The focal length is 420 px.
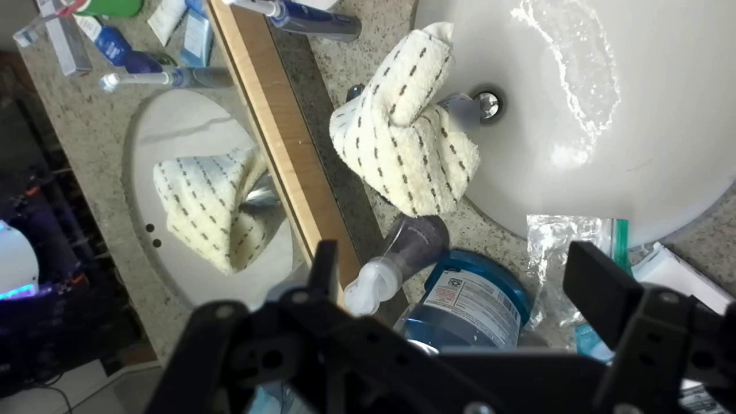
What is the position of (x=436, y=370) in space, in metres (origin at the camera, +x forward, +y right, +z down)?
(0.080, 0.012, 0.031)

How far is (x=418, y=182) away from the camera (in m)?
0.383

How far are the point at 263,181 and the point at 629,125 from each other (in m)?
0.419

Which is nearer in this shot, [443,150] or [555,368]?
[555,368]

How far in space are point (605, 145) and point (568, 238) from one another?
0.110m

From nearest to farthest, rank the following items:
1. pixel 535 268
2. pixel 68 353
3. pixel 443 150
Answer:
1. pixel 443 150
2. pixel 535 268
3. pixel 68 353

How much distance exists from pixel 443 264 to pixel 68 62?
2.240ft

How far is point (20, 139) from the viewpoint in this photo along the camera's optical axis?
0.929 metres

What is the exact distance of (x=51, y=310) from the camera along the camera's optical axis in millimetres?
1003

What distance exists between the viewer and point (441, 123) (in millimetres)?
397

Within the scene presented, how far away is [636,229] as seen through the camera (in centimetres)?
46.6

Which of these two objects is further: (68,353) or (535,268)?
(68,353)

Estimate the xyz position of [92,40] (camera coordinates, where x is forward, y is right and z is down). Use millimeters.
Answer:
(697, -460, -277)

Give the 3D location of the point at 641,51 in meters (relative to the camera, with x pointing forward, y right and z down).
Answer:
(0.432, 0.277, -0.161)

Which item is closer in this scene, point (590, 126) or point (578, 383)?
point (578, 383)

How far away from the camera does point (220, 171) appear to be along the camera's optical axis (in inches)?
19.92

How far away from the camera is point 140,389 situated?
2.198 m

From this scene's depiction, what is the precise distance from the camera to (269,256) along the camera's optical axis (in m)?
0.700

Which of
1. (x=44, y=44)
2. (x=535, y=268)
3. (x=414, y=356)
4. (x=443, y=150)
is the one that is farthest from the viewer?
(x=44, y=44)

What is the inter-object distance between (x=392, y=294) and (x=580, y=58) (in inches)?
12.86

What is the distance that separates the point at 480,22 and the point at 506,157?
16.3cm

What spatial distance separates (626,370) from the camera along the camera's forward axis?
8.0 centimetres

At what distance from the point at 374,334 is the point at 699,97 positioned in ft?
1.568
